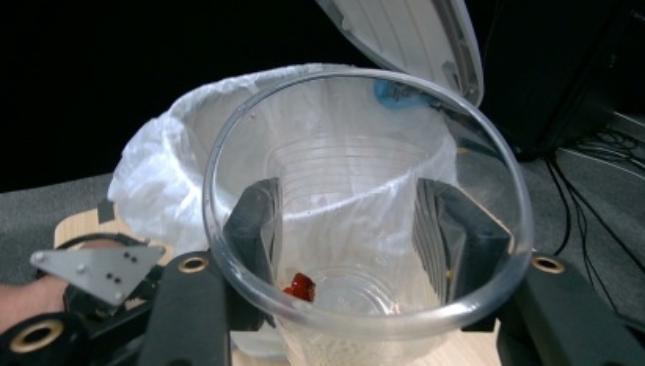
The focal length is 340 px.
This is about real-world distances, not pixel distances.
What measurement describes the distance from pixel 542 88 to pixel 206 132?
158.7cm

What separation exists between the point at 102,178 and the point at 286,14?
3.443 feet

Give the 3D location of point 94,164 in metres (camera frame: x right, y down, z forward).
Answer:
(-0.819, -0.068, 1.209)

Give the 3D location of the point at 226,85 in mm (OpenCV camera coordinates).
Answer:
(-86, -88, 306)

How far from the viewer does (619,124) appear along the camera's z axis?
6.123 feet

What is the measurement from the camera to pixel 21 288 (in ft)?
1.058

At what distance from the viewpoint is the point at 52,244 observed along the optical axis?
1.205 m

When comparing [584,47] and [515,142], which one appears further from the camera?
[515,142]

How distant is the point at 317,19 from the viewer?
112.2 cm

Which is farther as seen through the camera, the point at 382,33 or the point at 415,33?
the point at 382,33

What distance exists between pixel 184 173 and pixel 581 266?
1509 mm

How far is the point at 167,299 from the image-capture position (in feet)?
0.208

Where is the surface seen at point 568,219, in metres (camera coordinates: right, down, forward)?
(1.022, 0.150, 1.419)

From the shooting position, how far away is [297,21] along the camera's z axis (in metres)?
1.103

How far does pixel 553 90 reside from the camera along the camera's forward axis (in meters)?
1.432

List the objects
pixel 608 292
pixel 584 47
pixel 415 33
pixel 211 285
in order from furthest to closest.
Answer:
pixel 584 47
pixel 608 292
pixel 415 33
pixel 211 285

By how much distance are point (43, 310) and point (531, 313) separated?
0.393 m

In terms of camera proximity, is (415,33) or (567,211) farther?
(567,211)

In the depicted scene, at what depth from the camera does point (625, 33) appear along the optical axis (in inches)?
48.60

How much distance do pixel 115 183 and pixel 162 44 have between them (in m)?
0.910

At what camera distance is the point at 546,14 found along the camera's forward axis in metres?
1.275

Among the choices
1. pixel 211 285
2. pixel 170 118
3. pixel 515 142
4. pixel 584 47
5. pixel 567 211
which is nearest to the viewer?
pixel 211 285

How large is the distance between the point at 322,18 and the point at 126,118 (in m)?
0.734
